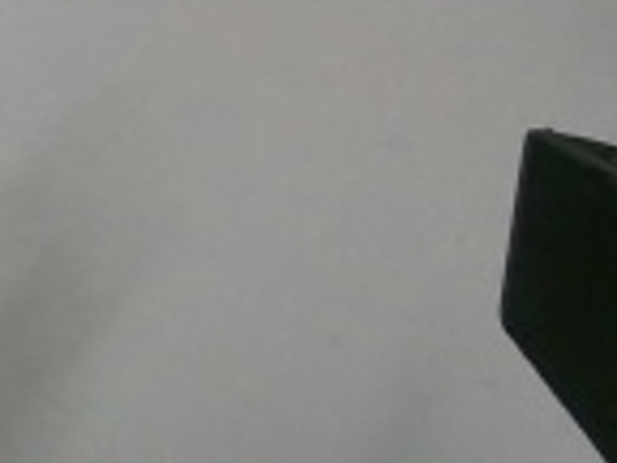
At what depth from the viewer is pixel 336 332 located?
0.178 m

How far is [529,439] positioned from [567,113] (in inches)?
3.27

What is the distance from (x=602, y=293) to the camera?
9.7 centimetres

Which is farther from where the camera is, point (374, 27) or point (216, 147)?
point (374, 27)

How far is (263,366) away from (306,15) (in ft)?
0.272

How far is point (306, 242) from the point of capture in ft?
0.601

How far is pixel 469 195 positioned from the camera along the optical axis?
0.208 metres

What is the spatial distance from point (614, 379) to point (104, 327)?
0.286 feet

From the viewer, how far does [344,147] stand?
0.198 metres

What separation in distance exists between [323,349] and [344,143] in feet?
0.152

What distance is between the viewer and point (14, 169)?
6.26 inches

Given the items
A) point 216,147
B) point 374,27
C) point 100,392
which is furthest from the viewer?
point 374,27

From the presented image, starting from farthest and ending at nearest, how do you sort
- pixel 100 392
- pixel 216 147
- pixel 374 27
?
pixel 374 27 > pixel 216 147 > pixel 100 392

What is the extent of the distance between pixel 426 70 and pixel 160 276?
8.7 centimetres

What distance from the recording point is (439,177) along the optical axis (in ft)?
0.677

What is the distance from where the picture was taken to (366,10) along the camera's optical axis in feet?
0.716

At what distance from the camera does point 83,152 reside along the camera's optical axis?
167mm

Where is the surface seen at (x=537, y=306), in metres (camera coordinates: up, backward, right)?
(-0.008, -0.109, 0.024)

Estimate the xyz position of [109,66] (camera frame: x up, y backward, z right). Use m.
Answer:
(0.032, -0.178, -0.039)

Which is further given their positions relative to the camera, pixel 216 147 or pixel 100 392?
pixel 216 147

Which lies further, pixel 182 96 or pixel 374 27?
pixel 374 27

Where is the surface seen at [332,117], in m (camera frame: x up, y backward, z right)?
(0.024, -0.199, 0.004)
